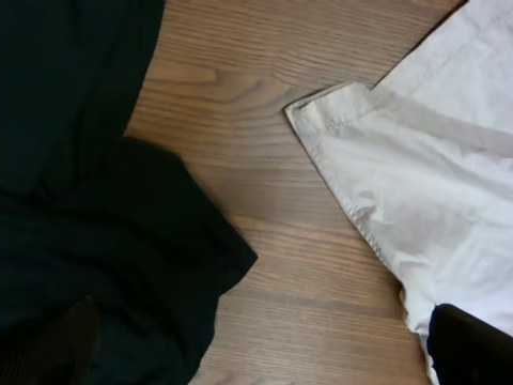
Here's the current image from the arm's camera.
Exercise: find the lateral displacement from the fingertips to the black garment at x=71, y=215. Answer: 0.164 m left
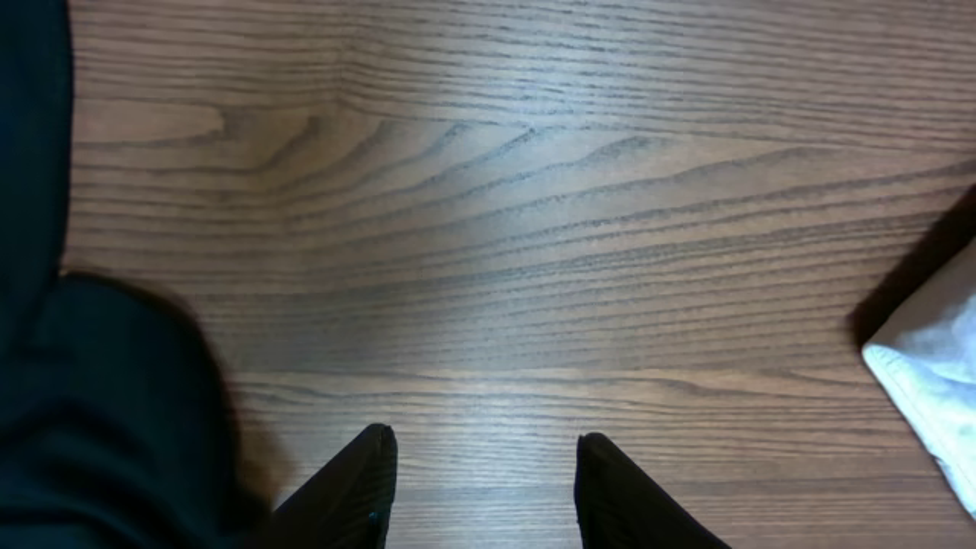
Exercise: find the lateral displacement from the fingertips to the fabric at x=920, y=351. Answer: 0.225 m right
